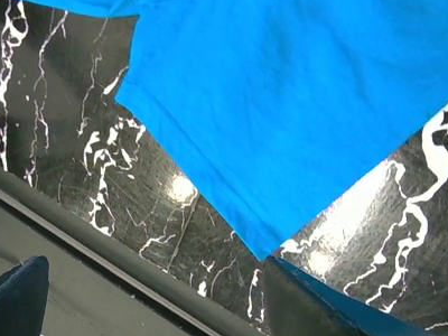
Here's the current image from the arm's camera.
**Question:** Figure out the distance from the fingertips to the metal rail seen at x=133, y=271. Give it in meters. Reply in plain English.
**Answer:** 0.247 m from the fingertips.

